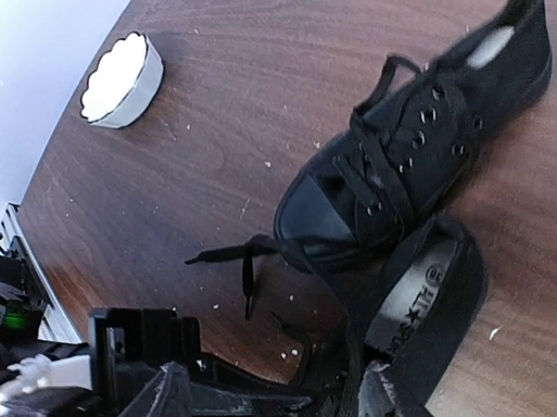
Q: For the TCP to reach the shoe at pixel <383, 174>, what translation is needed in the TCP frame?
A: The move is 6.7 cm to the right, 0.7 cm up and 13.4 cm forward.
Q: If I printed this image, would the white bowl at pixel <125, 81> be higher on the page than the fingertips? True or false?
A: True.
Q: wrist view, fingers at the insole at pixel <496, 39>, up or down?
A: I'd say up.
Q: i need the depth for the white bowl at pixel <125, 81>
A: Around 43.3 cm.
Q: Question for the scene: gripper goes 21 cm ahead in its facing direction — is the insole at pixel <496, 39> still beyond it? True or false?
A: false
